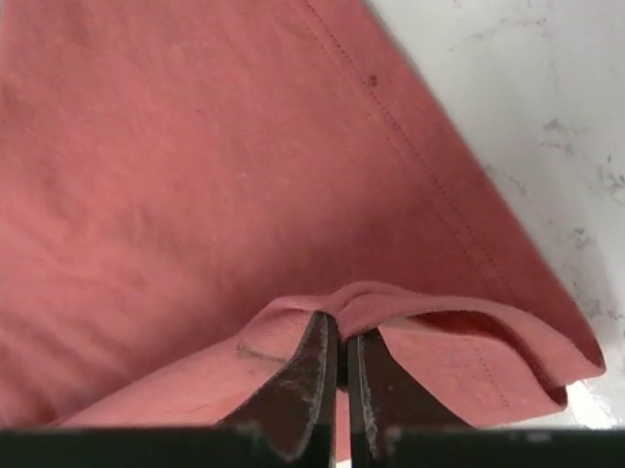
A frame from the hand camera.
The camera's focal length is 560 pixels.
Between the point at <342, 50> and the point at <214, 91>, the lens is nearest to the point at <342, 50>.
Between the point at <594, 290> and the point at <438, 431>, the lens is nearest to the point at <438, 431>.
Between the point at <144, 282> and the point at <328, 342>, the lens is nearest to the point at <328, 342>.
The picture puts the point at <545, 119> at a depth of 162 millimetres.
